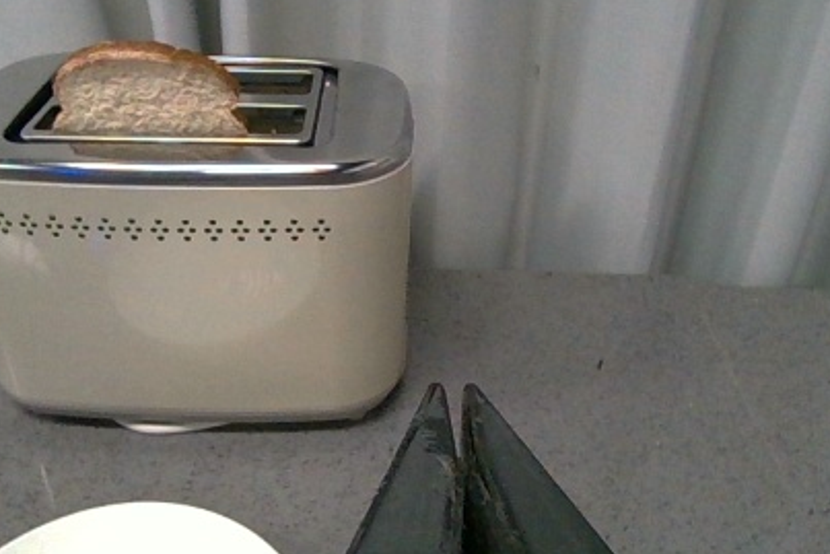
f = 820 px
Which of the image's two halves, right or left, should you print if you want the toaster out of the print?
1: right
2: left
1
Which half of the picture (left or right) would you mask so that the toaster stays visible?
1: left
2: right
2
